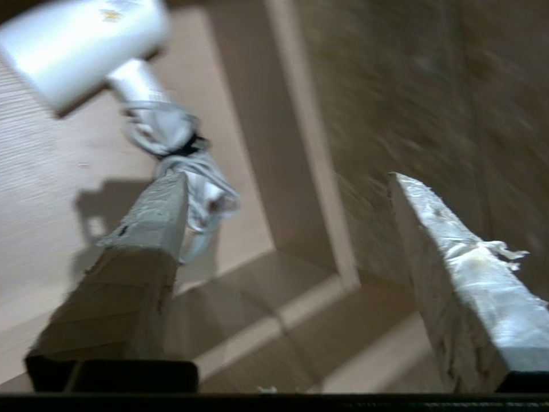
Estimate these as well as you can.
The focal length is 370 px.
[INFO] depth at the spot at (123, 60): 294 millimeters
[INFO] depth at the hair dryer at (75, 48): 259 millimeters
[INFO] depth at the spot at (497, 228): 314 millimeters
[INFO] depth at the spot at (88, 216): 327 millimeters
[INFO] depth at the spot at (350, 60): 375 millimeters
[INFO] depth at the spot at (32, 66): 246 millimeters
